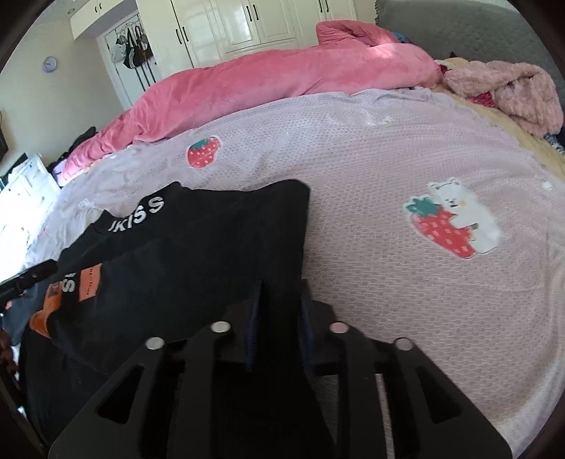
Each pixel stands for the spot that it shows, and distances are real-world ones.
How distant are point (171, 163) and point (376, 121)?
0.318 m

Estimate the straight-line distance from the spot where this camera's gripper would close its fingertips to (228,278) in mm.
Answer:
36

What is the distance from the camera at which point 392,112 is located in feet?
0.911

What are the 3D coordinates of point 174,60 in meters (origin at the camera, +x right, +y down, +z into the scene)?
(-1.184, -1.915, 1.626)

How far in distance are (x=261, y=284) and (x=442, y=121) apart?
0.356 metres

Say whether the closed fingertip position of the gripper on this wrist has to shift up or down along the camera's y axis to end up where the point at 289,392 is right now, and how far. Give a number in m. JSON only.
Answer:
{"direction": "down", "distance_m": 0.035}

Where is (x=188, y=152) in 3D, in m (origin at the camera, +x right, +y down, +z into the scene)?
(-0.144, -0.124, 0.300)

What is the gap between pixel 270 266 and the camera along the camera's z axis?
0.408ft

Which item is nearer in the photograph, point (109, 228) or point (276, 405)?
point (276, 405)

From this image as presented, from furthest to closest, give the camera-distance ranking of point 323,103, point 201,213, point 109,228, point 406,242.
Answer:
point 323,103, point 109,228, point 201,213, point 406,242

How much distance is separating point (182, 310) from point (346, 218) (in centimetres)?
13.7

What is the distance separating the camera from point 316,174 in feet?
0.675

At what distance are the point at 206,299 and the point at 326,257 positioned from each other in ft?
0.273

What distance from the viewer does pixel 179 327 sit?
12.0cm

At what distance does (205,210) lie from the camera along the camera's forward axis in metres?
0.187

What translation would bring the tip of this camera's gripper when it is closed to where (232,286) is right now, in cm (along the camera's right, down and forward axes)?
(-3.2, -0.3, 0.2)

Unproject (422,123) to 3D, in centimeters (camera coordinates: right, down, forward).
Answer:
(21.1, -16.2, 24.0)

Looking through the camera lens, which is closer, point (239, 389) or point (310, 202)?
point (239, 389)

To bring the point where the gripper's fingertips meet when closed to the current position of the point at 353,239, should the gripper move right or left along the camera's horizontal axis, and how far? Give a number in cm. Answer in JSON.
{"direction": "right", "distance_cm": 5.0}

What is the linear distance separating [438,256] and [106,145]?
0.860m

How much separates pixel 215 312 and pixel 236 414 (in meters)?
0.064

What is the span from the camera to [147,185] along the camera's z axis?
277 mm

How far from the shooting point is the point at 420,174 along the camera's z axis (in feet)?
0.583

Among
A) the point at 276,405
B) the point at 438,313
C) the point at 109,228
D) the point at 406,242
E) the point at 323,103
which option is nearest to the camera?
the point at 276,405

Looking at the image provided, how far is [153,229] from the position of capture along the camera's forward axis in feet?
0.627

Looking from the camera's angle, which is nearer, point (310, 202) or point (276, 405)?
point (276, 405)

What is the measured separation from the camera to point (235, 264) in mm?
140
